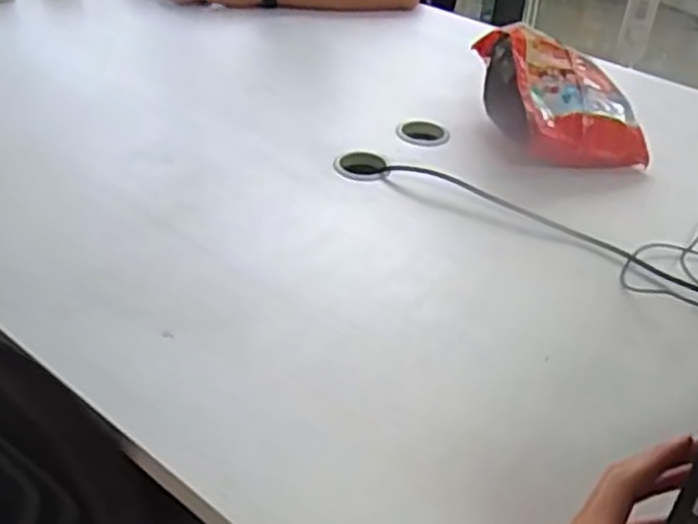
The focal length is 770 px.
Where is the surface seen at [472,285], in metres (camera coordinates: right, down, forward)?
(0.123, 0.024, 0.768)

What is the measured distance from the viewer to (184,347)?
66.7 cm

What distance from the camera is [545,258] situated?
79.8 centimetres

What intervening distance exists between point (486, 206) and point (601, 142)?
0.18m

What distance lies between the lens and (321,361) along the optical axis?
2.299ft

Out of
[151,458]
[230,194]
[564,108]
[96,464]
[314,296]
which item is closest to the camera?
[151,458]

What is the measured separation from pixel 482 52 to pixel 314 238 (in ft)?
1.39

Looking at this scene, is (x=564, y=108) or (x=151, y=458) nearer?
(x=151, y=458)

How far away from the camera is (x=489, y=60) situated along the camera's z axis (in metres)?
1.04

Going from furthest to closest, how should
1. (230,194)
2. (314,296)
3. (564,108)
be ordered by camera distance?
1. (564,108)
2. (230,194)
3. (314,296)

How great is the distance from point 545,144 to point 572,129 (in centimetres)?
4.1

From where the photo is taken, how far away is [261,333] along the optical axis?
0.70 m

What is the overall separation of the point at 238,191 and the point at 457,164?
285mm

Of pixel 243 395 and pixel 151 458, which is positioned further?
pixel 243 395

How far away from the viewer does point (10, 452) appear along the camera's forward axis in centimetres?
77.4

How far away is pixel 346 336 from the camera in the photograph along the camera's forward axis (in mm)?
721

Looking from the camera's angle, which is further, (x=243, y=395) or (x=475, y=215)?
(x=475, y=215)

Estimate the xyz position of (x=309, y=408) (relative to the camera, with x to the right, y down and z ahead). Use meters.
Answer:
(-0.034, 0.126, 0.668)

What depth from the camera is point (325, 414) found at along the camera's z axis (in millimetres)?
668

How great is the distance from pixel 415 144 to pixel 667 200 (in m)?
0.32

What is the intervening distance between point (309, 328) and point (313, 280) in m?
0.06

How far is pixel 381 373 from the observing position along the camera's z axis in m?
0.70

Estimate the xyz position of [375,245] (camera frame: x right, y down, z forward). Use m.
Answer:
(0.027, -0.018, 0.808)
